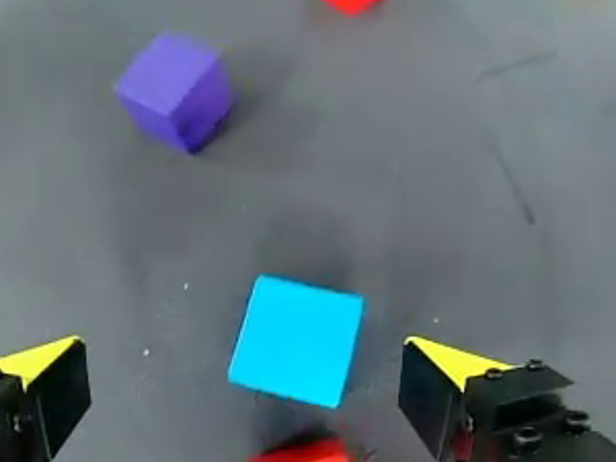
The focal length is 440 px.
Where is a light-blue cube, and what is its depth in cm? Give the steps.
Pixel: (298, 335)
Endpoints: (243, 327), (353, 354)
Span in pixels = sqrt((353 - 243)^2 + (354 - 327)^2) = 113 px
True span: about 3.0 cm
Distance from the camera = focal length * true span / span in pixels = 440 * 3.0 / 113 = 11.7 cm
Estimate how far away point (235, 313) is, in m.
0.143
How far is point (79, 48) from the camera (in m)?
0.207
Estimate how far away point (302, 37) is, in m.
0.189
